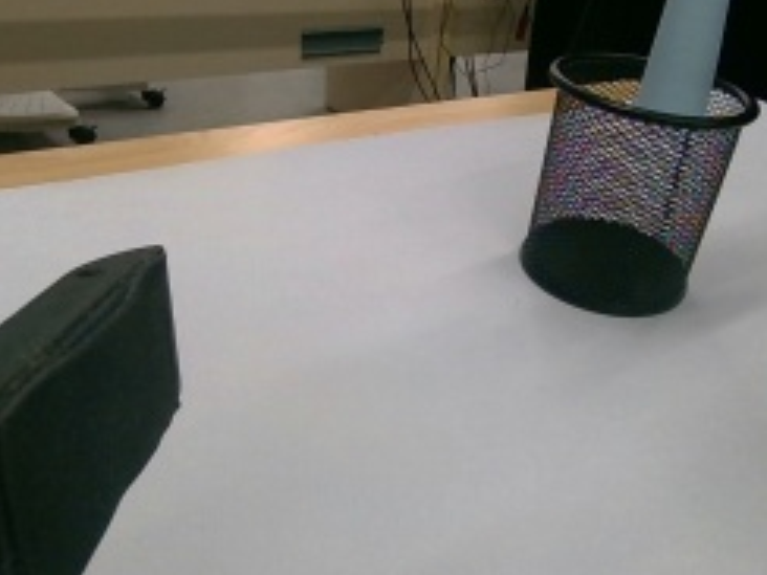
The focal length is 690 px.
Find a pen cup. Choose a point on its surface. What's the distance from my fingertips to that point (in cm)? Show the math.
Where the fingertips would meet: pixel (471, 278), depth ≈ 11.4 cm
Pen cup: pixel (636, 161), depth ≈ 27.7 cm
Ahead = object depth − fingertip depth = 27.7 − 11.4 = 16.3 cm
Right of the fingertips ≈ 8.1 cm
Down from the fingertips ≈ -3.7 cm
Straight-line distance = √(ahead² + right² + down²) = √(16.3² + 8.1² + (-3.7)²) = 18.6 cm
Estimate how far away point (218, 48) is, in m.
1.447
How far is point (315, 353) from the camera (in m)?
0.270
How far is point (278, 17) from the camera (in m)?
1.473
